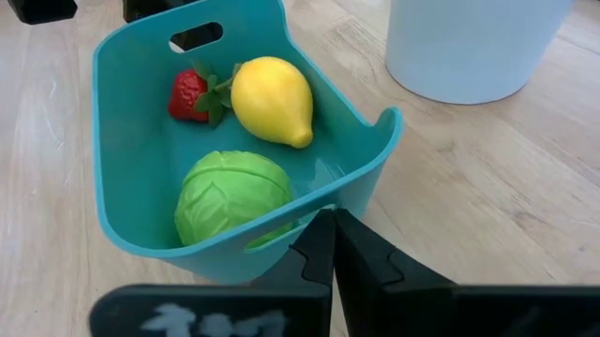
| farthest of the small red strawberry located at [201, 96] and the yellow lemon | the small red strawberry |
